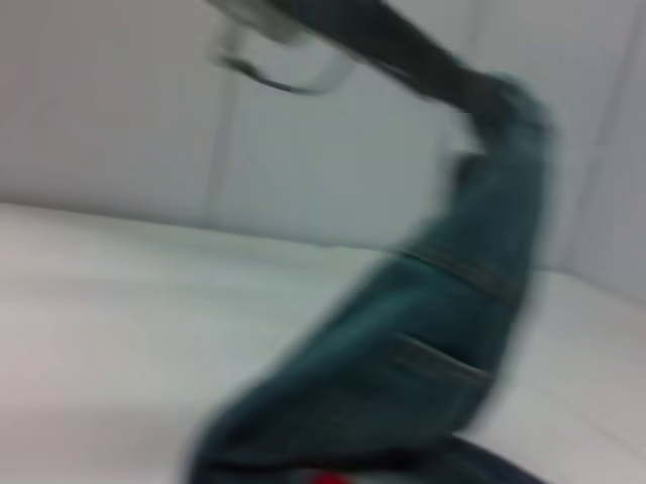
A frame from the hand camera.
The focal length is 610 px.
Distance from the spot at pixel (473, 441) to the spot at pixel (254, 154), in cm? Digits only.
55.4
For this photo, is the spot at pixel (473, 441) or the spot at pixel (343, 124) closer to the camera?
spot at pixel (473, 441)
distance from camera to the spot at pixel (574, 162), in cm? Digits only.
122.5
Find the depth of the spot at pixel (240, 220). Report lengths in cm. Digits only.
93.5
